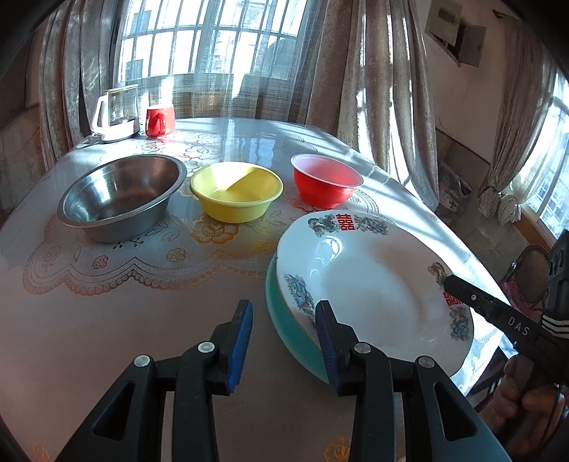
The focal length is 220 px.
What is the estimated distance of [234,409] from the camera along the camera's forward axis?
118mm

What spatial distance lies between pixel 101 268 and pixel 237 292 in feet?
0.500

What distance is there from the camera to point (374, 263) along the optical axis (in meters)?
0.225

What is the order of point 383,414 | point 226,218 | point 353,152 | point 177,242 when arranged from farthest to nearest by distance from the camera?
point 353,152, point 226,218, point 177,242, point 383,414

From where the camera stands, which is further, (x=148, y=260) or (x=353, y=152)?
(x=353, y=152)

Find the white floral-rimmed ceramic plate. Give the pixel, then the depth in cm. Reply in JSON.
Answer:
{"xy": [373, 284], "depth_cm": 20.5}

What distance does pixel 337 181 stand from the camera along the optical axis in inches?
14.08

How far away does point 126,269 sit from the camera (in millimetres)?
180

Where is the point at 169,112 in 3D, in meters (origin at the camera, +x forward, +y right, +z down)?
(0.449, -0.306, -0.369)

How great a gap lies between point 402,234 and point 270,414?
23.3 cm

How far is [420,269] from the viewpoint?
0.210 meters

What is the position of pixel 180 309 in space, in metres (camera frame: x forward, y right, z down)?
(0.167, -0.088, 0.052)

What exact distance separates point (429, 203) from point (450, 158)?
937 millimetres

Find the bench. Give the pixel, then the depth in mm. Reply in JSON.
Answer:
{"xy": [106, 320], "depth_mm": 137}

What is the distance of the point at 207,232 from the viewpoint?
0.243m

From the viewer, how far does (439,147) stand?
1.544 m

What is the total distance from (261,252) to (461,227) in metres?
2.173

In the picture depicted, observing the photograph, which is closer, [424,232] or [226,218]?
[226,218]

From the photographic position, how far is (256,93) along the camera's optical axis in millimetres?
894
